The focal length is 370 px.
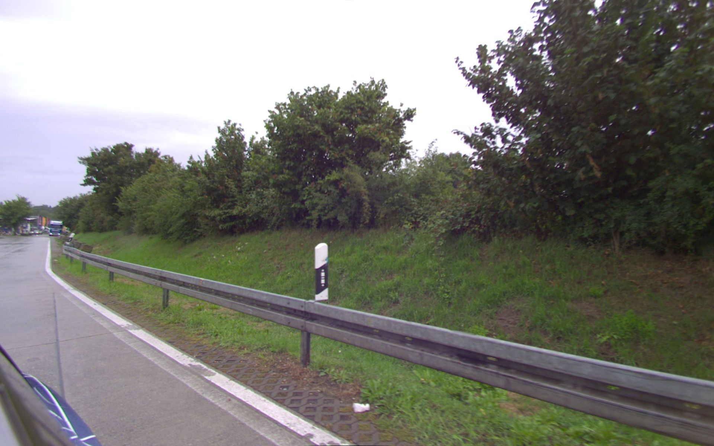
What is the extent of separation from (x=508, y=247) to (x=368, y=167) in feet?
15.3

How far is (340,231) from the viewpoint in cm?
1010

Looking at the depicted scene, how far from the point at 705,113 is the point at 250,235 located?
11.7 metres

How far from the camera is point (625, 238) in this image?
565cm

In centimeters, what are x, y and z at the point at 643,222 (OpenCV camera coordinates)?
(402, 1, 511)

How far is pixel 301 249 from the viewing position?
32.6ft

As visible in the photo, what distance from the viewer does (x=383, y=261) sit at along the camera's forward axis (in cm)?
763

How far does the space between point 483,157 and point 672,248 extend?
2.94 metres

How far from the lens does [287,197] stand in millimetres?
12591

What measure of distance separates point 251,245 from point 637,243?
993cm

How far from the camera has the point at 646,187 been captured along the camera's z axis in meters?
5.58

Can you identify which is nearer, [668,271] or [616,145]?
[668,271]

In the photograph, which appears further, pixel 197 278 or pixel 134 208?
pixel 134 208

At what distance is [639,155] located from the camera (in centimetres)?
515

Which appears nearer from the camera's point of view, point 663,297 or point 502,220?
point 663,297

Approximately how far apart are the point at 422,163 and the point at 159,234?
1614 centimetres

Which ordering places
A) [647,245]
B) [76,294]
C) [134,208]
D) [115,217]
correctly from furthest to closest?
[115,217] > [134,208] > [76,294] > [647,245]

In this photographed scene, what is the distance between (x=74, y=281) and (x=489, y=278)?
10875 millimetres

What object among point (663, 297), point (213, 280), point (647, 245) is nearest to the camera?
point (663, 297)

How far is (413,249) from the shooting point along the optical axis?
24.9 ft

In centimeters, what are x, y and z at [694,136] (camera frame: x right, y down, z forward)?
(456, -110, 493)

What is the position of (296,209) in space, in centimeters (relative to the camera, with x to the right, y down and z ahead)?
(-168, -37, 1132)

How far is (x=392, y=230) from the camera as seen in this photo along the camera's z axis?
354 inches
